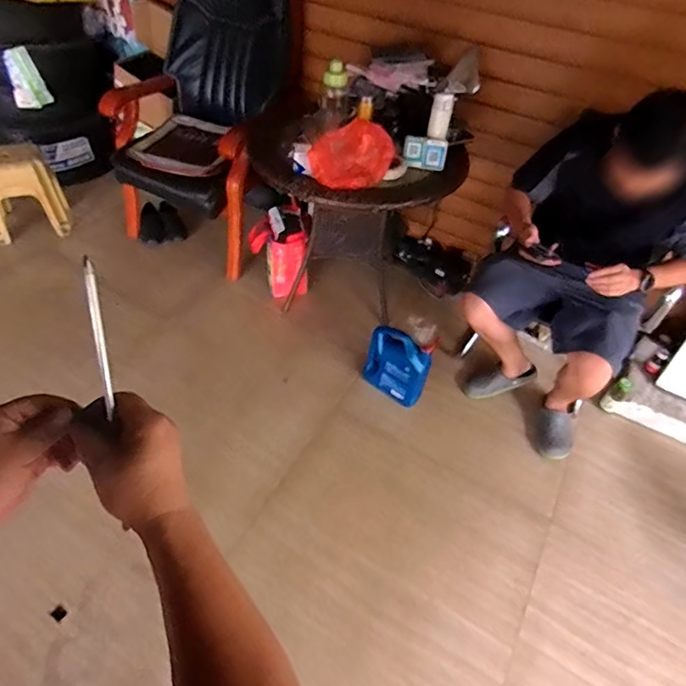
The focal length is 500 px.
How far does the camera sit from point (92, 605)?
1.381 metres

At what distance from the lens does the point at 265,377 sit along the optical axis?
1.947 meters

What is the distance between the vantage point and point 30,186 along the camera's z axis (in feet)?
7.422

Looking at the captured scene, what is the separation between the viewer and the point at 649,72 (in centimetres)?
179.6

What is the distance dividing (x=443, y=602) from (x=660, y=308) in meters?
1.131

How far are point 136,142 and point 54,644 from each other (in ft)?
6.304

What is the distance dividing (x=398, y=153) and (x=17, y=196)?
178.0 cm

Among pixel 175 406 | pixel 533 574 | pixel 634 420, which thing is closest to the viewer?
pixel 533 574

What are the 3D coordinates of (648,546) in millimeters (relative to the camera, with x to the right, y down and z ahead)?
(1044, 696, 1741)

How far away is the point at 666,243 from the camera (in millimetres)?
1499

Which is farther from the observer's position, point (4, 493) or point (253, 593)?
point (253, 593)

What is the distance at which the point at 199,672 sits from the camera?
344mm

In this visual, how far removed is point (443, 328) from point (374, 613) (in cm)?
117.1

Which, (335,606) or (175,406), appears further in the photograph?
(175,406)

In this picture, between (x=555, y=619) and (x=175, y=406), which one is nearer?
(x=555, y=619)

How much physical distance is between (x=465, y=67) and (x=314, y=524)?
176.5cm

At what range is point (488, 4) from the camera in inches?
78.64

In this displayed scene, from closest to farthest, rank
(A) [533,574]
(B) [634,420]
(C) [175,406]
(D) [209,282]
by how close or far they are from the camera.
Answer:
(A) [533,574]
(C) [175,406]
(B) [634,420]
(D) [209,282]

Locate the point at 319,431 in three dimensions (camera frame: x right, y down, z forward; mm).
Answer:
(-88, 321, 1815)

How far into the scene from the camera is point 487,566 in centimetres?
156.4

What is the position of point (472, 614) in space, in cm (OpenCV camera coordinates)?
(37.4, 78.4, 146.5)

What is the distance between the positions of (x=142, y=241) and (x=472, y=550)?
2029 millimetres

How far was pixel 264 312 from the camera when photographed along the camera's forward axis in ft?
7.110
